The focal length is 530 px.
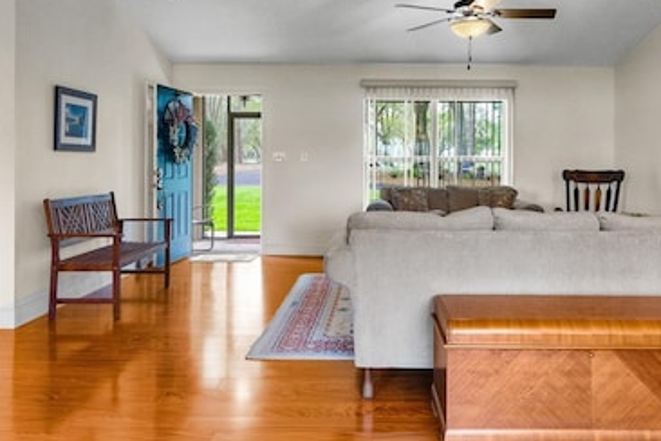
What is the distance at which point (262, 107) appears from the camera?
6.53 meters

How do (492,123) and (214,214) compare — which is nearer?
(492,123)

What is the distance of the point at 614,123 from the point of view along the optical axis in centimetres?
624

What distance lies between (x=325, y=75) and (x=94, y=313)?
3.71m

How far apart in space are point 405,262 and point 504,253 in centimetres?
47

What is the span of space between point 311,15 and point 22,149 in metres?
2.80

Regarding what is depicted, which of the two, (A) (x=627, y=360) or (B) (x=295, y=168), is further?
(B) (x=295, y=168)

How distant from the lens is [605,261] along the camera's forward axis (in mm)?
2399

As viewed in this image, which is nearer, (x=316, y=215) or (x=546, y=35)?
(x=546, y=35)

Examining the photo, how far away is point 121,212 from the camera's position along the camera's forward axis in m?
5.40

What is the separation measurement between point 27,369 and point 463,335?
2.44 metres

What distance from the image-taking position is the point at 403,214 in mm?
2698

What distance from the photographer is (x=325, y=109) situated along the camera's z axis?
6463 millimetres

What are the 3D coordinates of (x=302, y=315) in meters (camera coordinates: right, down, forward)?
(-0.19, 0.68, 4.04)

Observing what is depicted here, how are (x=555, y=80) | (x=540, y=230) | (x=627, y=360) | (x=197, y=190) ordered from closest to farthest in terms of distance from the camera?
(x=627, y=360), (x=540, y=230), (x=555, y=80), (x=197, y=190)

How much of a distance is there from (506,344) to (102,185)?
408cm

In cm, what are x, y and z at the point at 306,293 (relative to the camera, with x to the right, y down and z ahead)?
(-19, 61, 468)

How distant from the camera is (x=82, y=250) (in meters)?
4.58

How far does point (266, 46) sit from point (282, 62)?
1.62ft

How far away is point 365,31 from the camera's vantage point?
5.43 m

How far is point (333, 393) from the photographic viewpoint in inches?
107

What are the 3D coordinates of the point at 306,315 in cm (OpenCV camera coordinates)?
(-16, 68, 404)

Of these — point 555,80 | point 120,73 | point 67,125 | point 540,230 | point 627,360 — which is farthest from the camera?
point 555,80
